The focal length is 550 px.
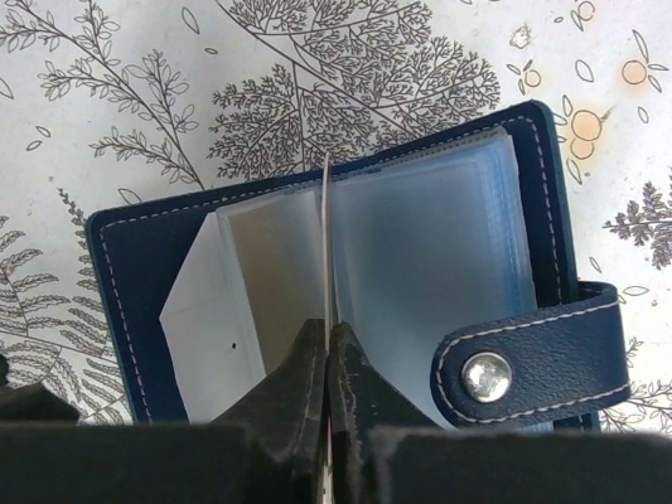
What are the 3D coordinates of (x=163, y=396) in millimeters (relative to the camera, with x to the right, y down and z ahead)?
(-44, 37, 137)

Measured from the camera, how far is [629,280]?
190 millimetres

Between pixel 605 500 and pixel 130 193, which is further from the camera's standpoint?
pixel 130 193

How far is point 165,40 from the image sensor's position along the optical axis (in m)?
0.173

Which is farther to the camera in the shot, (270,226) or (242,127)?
(242,127)

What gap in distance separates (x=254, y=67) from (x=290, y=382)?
0.114 m

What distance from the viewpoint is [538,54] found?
0.598 feet

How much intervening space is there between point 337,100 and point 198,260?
0.246 ft

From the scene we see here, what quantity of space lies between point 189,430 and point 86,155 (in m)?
0.162

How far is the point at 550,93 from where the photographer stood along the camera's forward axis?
183 mm

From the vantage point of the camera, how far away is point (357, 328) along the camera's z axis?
0.137 meters

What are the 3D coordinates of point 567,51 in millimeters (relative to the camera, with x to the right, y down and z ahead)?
(77, -67, 183)

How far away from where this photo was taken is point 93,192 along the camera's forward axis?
174mm

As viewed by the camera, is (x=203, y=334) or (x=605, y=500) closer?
(x=605, y=500)

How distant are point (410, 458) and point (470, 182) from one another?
3.86 inches

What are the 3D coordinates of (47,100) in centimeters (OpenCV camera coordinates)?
(-9.1, -4.8, 17.1)

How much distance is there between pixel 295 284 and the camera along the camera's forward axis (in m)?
0.137

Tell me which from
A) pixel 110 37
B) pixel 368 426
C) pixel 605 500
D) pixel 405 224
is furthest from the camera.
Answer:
pixel 110 37

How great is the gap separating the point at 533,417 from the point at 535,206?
46 millimetres

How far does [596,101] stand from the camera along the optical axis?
0.185m

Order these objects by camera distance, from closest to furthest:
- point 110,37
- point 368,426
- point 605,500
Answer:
point 605,500 < point 368,426 < point 110,37

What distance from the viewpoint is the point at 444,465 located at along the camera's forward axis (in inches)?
1.26

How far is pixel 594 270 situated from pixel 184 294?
0.453 feet
